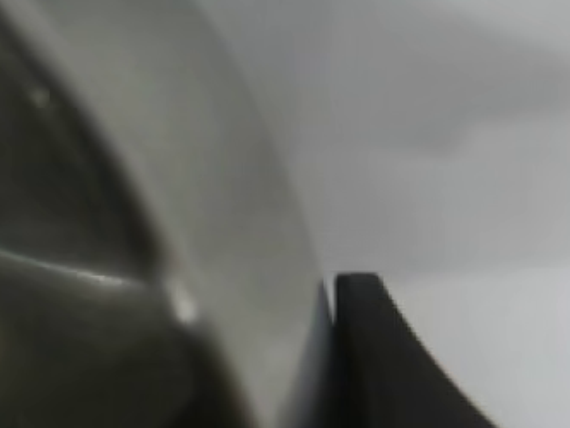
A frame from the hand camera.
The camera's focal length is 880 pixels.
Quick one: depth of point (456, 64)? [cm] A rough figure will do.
16 centimeters
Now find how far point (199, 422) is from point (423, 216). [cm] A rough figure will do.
9 centimeters
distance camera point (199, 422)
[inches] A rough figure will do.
3 inches
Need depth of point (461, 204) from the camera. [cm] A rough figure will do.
16 centimeters
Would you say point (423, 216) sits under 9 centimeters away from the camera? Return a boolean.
false
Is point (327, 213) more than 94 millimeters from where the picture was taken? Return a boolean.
true
